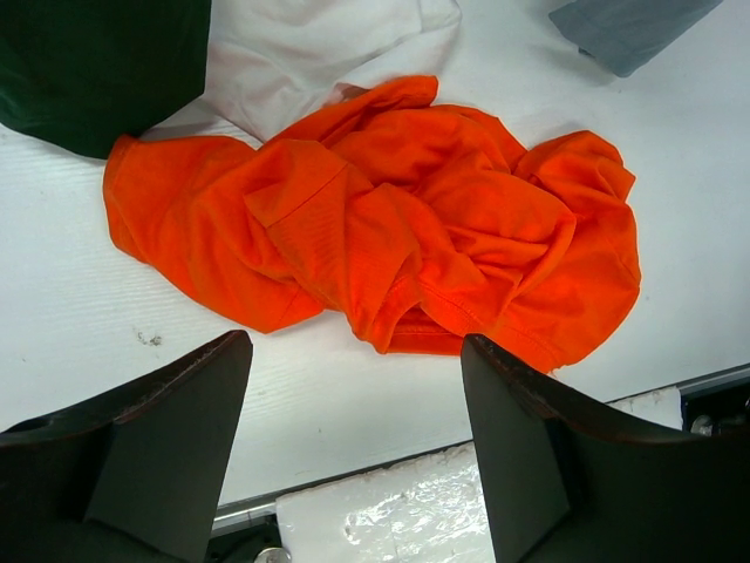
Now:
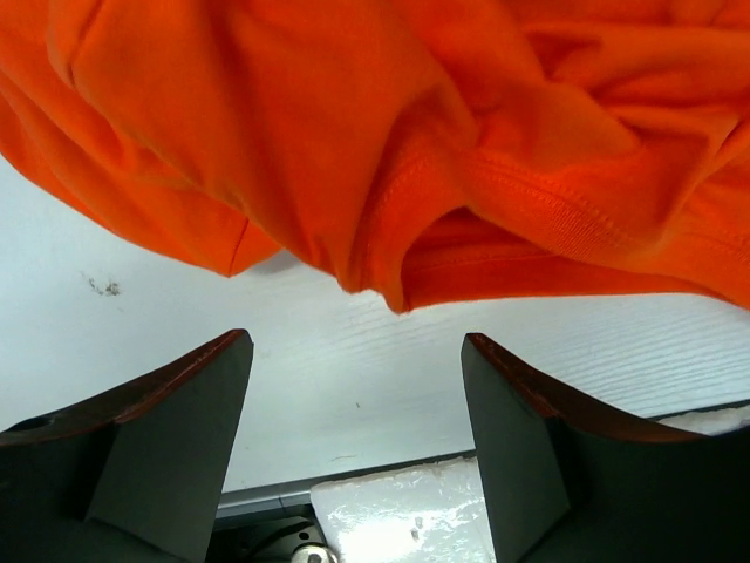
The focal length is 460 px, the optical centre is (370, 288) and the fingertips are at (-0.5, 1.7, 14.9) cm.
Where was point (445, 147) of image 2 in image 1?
[413, 274]
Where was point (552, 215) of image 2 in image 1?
[448, 311]
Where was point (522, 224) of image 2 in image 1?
[436, 315]
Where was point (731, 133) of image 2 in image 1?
[521, 281]
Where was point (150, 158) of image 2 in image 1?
[273, 261]
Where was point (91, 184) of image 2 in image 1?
[208, 270]
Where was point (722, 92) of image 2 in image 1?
[517, 263]
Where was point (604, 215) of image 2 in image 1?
[472, 312]
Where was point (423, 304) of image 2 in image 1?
[392, 351]
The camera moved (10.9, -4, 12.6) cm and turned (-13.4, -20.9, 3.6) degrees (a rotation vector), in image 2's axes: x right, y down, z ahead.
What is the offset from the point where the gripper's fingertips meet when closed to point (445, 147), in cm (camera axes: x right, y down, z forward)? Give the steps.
Match in image 1: (413, 274)
Lens distortion: small
Without the rotation = (413, 274) rotated by (13.4, 20.9, -3.6) degrees = (598, 145)
Shift in x = 598 - 445 = 153 px
Pixels from centre = 598 - 370 = 228 px
Depth = (focal length · move right - pixels from centre · move ahead) / shift = (460 · 10.9 - 228 · 12.6) / 153 = (5014 - 2872.8) / 153 = 2141.2 / 153 = 14.0 cm
Right of the camera = (x - centre x) · depth / focal length = (445 - 370) · 14.0 / 460 = 2.3 cm
Down from the camera = (y - centre y) · depth / focal length = (147 - 288) · 14.0 / 460 = -4.3 cm
From the fingertips = (right, down, depth) - fingertips = (2.3, -4.3, 14.0) - (-0.5, 1.7, 14.9) = (2.8, -6.0, -0.9) cm
Between the fingers? no
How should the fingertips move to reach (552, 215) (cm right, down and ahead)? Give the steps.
Match in image 1: (448, 311)
Lens distortion: small
Without the rotation = (448, 311) rotated by (13.4, 20.9, -3.6) degrees = (643, 185)
Shift in x = 643 - 552 = 91 px
Pixels from centre = 643 - 370 = 273 px
Depth = (focal length · move right - pixels from centre · move ahead) / shift = (460 · 10.9 - 273 · 12.6) / 91 = (5014 - 3439.8) / 91 = 1574.2 / 91 = 17.3 cm
Right of the camera = (x - centre x) · depth / focal length = (552 - 370) · 17.3 / 460 = 6.8 cm
Down from the camera = (y - centre y) · depth / focal length = (215 - 288) · 17.3 / 460 = -2.7 cm
From the fingertips = (right, down, depth) - fingertips = (6.8, -2.7, 17.3) - (-0.5, 1.7, 14.9) = (7.3, -4.4, 2.4) cm
Between the fingers? no
